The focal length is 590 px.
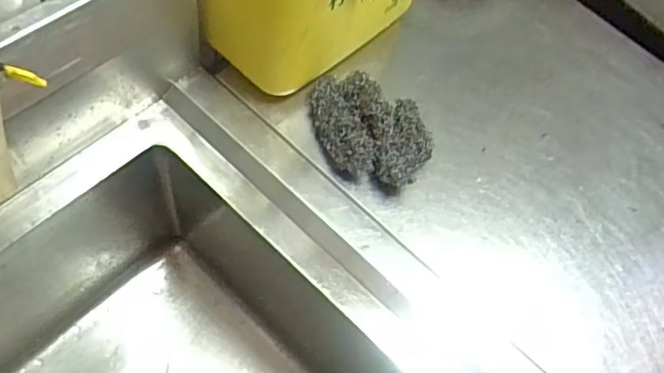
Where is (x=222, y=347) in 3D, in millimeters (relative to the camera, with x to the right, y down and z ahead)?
(-156, 229, 836)

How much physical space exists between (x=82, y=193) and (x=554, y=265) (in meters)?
0.51

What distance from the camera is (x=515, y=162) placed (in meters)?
0.69

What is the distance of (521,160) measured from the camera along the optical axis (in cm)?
69.8

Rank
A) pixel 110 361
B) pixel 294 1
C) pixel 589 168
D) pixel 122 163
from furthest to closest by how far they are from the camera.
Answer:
pixel 110 361 → pixel 589 168 → pixel 122 163 → pixel 294 1

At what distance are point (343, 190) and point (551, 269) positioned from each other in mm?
240

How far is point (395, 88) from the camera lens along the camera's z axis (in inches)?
28.17

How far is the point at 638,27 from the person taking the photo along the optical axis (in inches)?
31.92

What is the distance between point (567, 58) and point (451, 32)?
0.16 meters

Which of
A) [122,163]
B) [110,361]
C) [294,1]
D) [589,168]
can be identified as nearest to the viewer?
[294,1]

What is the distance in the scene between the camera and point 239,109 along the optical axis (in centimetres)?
68.1

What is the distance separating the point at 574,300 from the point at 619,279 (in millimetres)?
71

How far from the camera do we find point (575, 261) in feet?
2.14

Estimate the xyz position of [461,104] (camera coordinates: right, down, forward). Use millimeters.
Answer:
(160, -101, 725)

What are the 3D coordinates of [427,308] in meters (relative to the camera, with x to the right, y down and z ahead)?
(0.099, 0.126, 0.607)

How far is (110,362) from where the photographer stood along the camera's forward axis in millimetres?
799

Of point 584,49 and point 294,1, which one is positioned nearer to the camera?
point 294,1

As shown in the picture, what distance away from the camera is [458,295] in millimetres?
611

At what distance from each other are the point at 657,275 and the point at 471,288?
0.744ft

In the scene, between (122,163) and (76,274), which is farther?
(76,274)

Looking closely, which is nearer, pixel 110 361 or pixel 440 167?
pixel 440 167

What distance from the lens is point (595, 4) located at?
0.84 metres

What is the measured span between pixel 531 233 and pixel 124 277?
1.831ft
